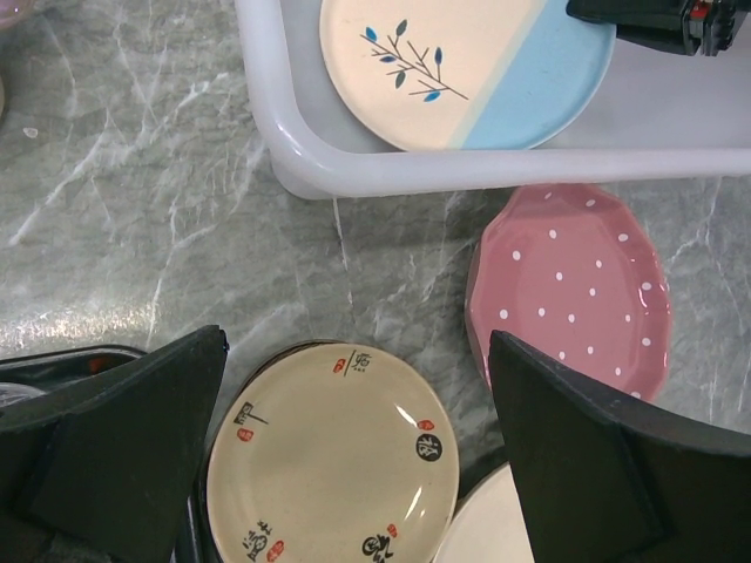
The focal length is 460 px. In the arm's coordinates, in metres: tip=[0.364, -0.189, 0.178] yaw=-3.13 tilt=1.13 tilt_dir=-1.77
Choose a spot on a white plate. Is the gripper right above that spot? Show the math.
White plate: pixel (488, 530)
Going straight down, the gripper lands at: (270, 356)
Offset right in the picture ≈ 0.145 m
Offset up in the picture ≈ -0.110 m
Picture right, in the arm's axes = (cos(yaw), sin(yaw)) = (cos(-3.13), sin(-3.13)) = (-1.000, -0.012)
Picture up, in the arm's axes = (-sin(yaw), cos(yaw)) = (0.012, -1.000)
Move = offset right · picture right + offset up · picture up = 0.145 · (-1.000, -0.012) + (-0.110) · (0.012, -1.000) = (-0.146, 0.108) m
Target = tip + move = (0.364, -0.189) + (-0.146, 0.108) = (0.218, -0.081) m
Length of the move = √((-0.146)² + 0.108²) = 0.182 m
Lined up (within 0.02 m)? 0.182 ≥ 0.02, so no
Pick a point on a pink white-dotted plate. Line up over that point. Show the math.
Pink white-dotted plate: pixel (567, 276)
Going straight down, the gripper lands at: (270, 356)
Offset right in the picture ≈ 0.210 m
Offset up in the picture ≈ 0.064 m
Picture right, in the arm's axes = (cos(yaw), sin(yaw)) = (cos(-3.13), sin(-3.13)) = (-1.000, -0.012)
Picture up, in the arm's axes = (-sin(yaw), cos(yaw)) = (0.012, -1.000)
Move = offset right · picture right + offset up · picture up = 0.210 · (-1.000, -0.012) + 0.064 · (0.012, -1.000) = (-0.209, -0.067) m
Target = tip + move = (0.364, -0.189) + (-0.209, -0.067) = (0.155, -0.256) m
Length of the move = √((-0.209)² + (-0.067)²) = 0.219 m
Lined up to begin with (within 0.02 m)? 0.219 ≥ 0.02, so no
